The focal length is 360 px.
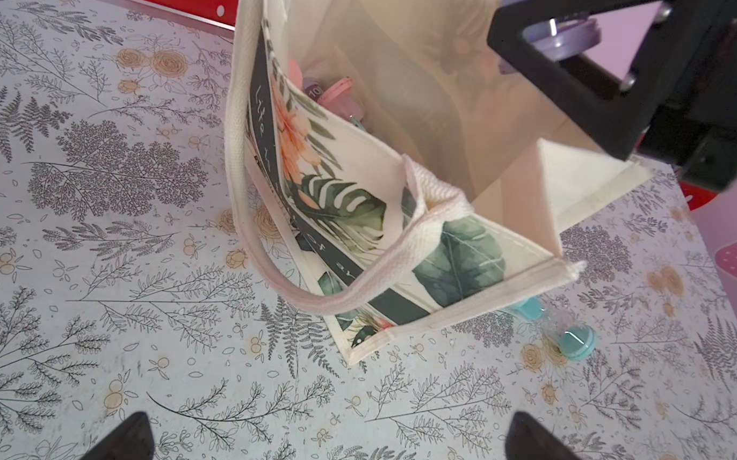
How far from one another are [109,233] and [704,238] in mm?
920

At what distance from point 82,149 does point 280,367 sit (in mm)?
278

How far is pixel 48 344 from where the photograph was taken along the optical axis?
0.873ft

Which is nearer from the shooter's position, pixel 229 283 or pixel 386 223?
pixel 386 223

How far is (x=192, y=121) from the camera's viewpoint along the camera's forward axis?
384mm

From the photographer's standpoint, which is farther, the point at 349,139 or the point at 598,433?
the point at 598,433

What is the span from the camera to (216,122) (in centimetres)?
39.5

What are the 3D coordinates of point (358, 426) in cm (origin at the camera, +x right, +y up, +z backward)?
(-1.1, -16.8, -33.4)

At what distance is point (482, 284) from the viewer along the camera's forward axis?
18.0 centimetres

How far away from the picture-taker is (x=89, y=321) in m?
0.282

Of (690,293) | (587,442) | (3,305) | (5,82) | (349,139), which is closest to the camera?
(349,139)

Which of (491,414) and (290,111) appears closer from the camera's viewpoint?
(290,111)

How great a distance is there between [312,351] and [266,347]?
4.4cm

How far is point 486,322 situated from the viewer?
42.7 cm

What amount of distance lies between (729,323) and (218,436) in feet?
2.348

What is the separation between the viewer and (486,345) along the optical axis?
0.416 m

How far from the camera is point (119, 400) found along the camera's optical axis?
27.1 cm

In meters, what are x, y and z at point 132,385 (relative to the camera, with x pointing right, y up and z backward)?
(-0.192, -0.118, -0.278)

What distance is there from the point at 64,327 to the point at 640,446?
23.55 inches

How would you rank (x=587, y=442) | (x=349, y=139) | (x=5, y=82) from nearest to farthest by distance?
(x=349, y=139) → (x=5, y=82) → (x=587, y=442)

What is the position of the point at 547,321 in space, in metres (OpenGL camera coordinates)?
(0.207, -0.100, -0.449)

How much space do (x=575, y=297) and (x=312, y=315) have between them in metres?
0.349

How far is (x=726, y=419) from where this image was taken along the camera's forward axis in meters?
0.510
